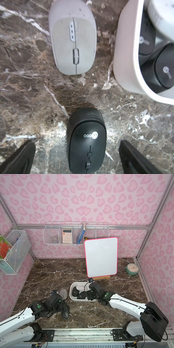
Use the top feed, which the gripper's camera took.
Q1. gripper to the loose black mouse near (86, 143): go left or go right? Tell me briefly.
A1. Right for the loose black mouse near (86, 143).

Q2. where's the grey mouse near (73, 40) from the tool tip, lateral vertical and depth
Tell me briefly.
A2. 0.004 m left, 0.083 m up and 0.075 m forward to get there.

